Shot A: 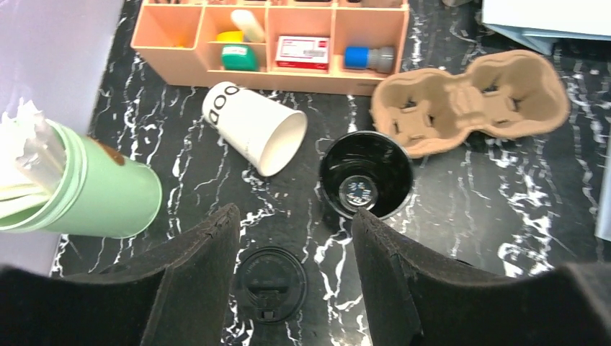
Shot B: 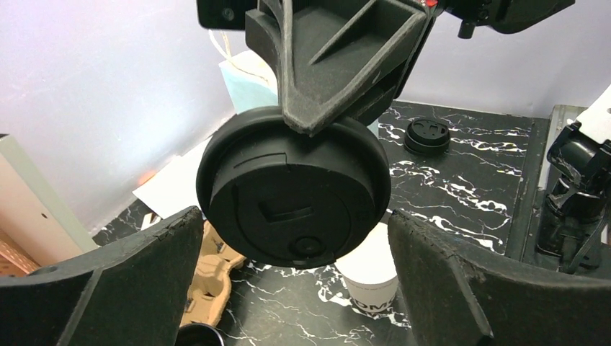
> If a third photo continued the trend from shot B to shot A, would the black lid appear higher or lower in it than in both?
lower
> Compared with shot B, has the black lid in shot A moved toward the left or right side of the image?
left
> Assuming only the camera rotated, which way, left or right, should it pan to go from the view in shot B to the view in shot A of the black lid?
right
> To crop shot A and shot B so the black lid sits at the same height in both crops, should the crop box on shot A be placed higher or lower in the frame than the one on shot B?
lower
